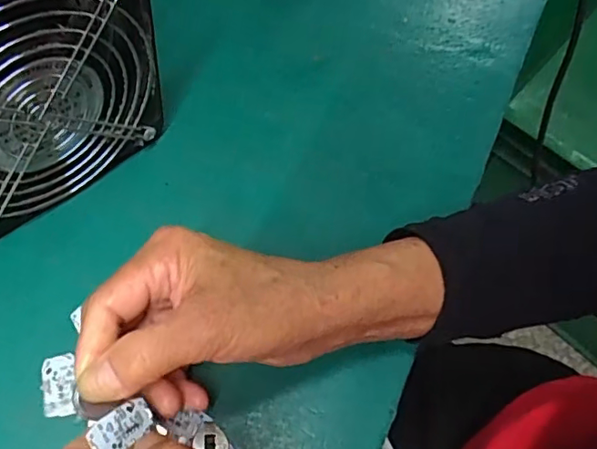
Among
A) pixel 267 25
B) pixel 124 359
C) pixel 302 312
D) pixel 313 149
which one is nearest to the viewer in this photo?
pixel 124 359

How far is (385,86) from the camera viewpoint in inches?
15.65

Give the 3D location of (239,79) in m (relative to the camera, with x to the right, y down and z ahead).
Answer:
(-0.045, -0.107, 0.390)

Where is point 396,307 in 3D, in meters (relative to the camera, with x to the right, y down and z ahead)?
(0.042, 0.036, 0.253)

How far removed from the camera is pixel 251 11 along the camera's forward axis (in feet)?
1.362

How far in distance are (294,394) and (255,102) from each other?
0.203 m

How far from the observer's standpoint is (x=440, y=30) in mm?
436

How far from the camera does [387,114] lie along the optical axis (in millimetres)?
384

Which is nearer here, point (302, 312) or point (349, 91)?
point (302, 312)

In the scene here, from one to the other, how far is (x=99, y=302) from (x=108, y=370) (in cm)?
2.9

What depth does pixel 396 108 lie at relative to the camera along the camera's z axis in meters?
0.389

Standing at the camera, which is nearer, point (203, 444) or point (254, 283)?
point (254, 283)

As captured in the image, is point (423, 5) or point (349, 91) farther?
point (423, 5)

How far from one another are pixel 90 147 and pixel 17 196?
0.162ft

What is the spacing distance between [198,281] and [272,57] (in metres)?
0.239

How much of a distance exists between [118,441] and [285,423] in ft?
0.303

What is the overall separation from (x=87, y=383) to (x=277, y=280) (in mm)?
86

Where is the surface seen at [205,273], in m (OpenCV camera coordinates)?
(-0.039, 0.020, 0.218)

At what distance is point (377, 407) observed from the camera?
28.4 cm

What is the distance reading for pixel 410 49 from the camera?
1.377ft

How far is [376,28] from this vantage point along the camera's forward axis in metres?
0.424

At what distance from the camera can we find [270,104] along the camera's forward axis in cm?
38.1

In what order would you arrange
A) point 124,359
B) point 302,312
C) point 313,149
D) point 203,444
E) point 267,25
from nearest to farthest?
point 124,359, point 302,312, point 203,444, point 313,149, point 267,25
